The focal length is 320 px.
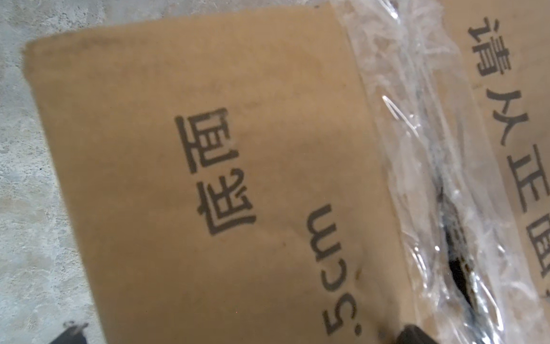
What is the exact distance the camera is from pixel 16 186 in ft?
0.630

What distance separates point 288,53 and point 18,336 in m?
0.229

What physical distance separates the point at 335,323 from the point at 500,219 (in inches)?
2.92

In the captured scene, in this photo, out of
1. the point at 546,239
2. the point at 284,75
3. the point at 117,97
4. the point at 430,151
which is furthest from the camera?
the point at 546,239

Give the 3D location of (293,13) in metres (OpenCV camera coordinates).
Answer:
(0.005, -0.043, 0.092)

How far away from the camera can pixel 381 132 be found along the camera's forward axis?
3.92 inches

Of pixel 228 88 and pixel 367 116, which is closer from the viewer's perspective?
pixel 228 88

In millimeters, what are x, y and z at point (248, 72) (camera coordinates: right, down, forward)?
(-7, -24, 81)

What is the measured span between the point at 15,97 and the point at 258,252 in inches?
8.69

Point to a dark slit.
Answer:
(458, 269)

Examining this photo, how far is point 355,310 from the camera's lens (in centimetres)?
8.4

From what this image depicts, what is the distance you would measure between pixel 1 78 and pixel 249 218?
225 mm

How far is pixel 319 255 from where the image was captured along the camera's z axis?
81mm

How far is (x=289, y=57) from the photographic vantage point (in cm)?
8.8

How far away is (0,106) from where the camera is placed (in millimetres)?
191

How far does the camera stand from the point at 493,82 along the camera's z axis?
127 millimetres

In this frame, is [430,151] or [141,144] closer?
[141,144]

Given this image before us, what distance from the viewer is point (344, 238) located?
0.279 ft
